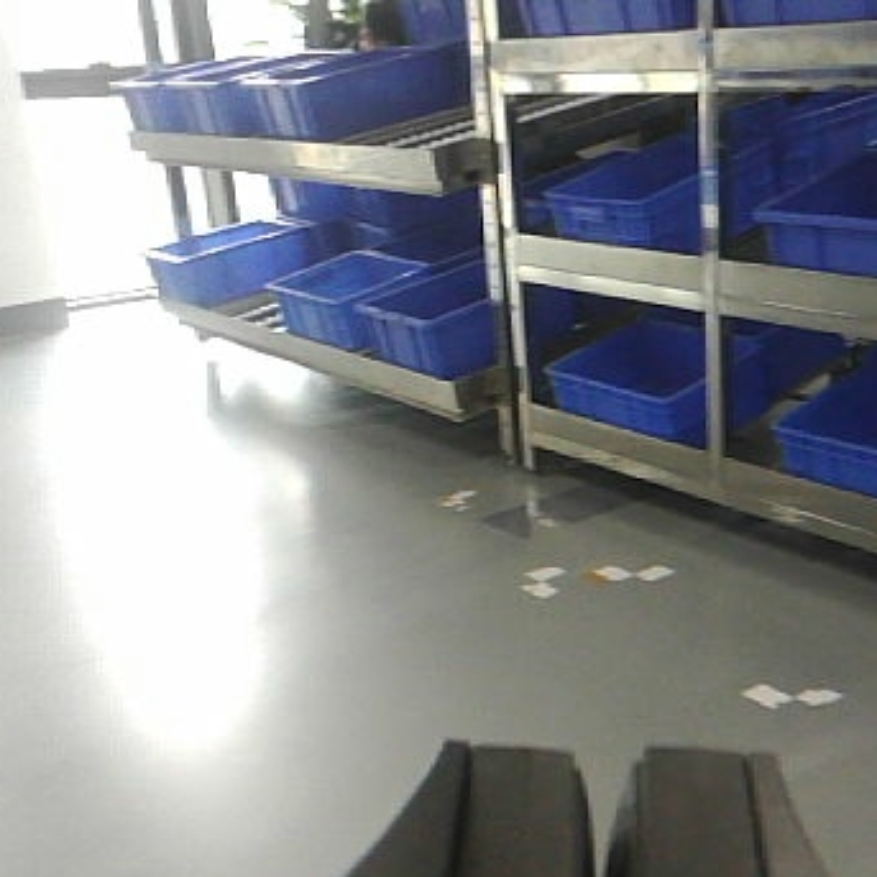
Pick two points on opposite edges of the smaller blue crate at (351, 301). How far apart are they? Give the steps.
Real size ≈ 38.5 cm
Endpoints: (287, 329), (426, 271)
Size in the image = sqrt((426 - 287)^2 + (329 - 271)^2) = 151 px
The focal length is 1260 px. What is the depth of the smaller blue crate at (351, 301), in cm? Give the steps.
Distance from the camera = focal length * real size / size in the image = 1260 * 38.5 / 151 = 321.3 cm
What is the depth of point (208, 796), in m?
1.799
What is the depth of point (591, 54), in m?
2.301
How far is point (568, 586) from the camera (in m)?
2.389
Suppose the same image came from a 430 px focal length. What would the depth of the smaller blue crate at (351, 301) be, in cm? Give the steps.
Distance from the camera = focal length * real size / size in the image = 430 * 38.5 / 151 = 109.6 cm
